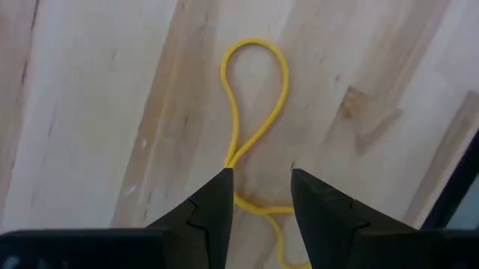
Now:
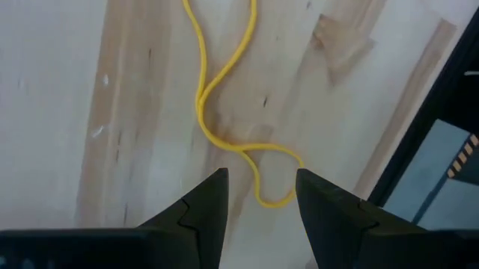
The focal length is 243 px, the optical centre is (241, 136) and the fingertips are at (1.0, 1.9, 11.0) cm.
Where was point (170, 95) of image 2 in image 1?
[201, 158]
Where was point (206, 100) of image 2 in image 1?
[235, 163]
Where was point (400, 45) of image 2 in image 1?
[428, 115]
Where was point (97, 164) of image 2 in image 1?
[125, 220]
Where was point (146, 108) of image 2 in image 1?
[177, 170]
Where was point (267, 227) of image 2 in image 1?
out of view
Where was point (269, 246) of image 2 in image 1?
out of view
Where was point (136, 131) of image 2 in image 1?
[165, 192]
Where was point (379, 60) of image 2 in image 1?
[408, 126]
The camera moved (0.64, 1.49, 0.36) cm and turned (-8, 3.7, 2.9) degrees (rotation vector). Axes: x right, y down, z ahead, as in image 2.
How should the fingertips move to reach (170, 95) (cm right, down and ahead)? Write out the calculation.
In image 1: (201, 158)
Lens distortion: small
Corrected for the turn = (201, 158) rotated by (8, -3.7, -2.9) degrees = (185, 126)
Parallax in y = 126 - 95 = 31 px
Pixels from centre = 126 - 136 = -10 px
Depth = (focal length * move down - pixels from centre * move ahead) / parallax = (243 * 1.49 - (-10) * 0.36) / 31 = (362.07 - (-3.6)) / 31 = 365.67 / 31 = 11.8 cm
Right of the camera = (x - centre x) * depth / focal length = (170 - 241) * 11.8 / 243 = -3.4 cm
Down from the camera = (y - centre y) * depth / focal length = (95 - 136) * 11.8 / 243 = -2.0 cm
Offset = (right, down, depth) - fingertips = (-3.4, -2.0, 11.8) - (1.0, 1.9, 11.0) = (-4.4, -3.9, 0.8) cm
Between the fingers? no
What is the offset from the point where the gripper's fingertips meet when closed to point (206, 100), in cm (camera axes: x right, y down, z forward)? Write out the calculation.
In image 1: (235, 163)
Lens distortion: small
Corrected for the turn = (235, 163) rotated by (8, -3.7, -2.9) degrees = (220, 130)
Parallax in y = 130 - 100 = 30 px
Pixels from centre = 130 - 136 = -6 px
Depth = (focal length * move down - pixels from centre * move ahead) / parallax = (243 * 1.49 - (-6) * 0.36) / 30 = (362.07 - (-2.16)) / 30 = 364.23 / 30 = 12.1 cm
Right of the camera = (x - centre x) * depth / focal length = (206 - 241) * 12.1 / 243 = -1.7 cm
Down from the camera = (y - centre y) * depth / focal length = (100 - 136) * 12.1 / 243 = -1.8 cm
Offset = (right, down, depth) - fingertips = (-1.7, -1.8, 12.1) - (1.0, 1.9, 11.0) = (-2.7, -3.7, 1.1) cm
Between the fingers? no
